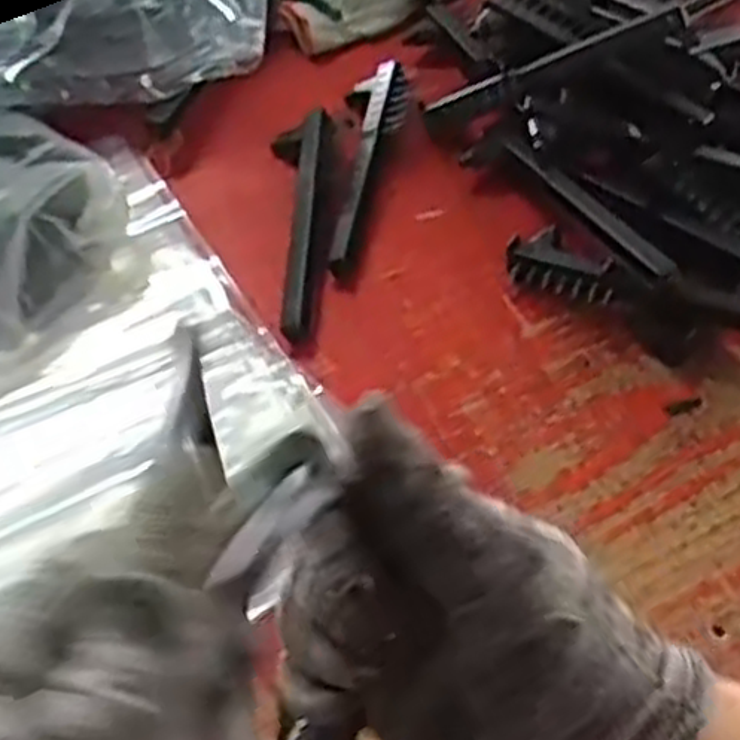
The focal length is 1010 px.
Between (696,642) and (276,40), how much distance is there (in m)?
0.520

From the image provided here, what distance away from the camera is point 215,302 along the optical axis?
2.029 ft

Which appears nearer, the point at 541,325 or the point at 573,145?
the point at 541,325

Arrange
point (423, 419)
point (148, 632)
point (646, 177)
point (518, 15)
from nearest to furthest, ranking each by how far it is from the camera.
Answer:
point (148, 632), point (423, 419), point (646, 177), point (518, 15)

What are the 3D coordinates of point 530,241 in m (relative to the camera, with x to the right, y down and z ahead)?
(0.098, -0.078, 0.614)

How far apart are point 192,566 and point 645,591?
37.1 cm

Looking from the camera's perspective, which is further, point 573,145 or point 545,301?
point 573,145

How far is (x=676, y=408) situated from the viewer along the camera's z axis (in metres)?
0.567

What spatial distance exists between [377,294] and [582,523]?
190 millimetres

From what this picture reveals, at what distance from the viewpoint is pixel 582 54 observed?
2.277ft

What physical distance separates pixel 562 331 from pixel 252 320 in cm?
18.5

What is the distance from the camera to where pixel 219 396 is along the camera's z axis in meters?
0.573

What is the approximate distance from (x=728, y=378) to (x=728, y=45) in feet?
0.933

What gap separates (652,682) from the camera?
237 millimetres

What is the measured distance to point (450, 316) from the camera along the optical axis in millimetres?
607

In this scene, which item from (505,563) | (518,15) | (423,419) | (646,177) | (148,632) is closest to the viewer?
(148,632)

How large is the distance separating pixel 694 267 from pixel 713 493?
0.488 ft

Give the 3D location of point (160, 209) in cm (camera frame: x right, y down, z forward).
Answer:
(-13.5, -10.4, 66.4)

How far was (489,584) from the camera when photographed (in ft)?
0.766

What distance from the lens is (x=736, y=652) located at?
0.480 metres

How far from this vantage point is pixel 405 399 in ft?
1.898

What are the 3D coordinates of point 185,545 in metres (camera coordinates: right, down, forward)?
(-0.033, 0.032, 0.183)

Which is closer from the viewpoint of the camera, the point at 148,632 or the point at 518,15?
the point at 148,632
